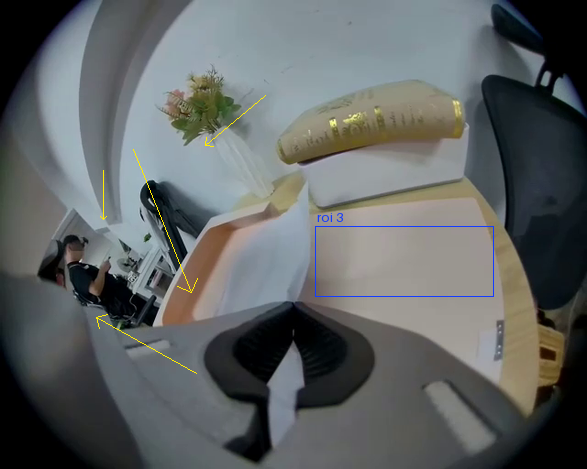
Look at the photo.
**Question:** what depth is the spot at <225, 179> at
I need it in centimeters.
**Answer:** 47.9 cm

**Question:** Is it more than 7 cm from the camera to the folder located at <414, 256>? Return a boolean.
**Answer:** true

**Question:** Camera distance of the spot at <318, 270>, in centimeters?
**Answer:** 17.7 cm

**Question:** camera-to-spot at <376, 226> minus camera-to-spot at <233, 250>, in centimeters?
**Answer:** -11.9 cm

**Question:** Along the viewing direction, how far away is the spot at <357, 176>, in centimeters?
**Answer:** 17.6 cm

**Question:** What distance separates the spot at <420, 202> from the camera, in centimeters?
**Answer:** 14.9 cm

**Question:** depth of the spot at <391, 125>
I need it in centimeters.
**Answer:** 10.0 cm

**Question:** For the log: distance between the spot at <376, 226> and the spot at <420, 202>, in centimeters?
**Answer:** 7.5 cm

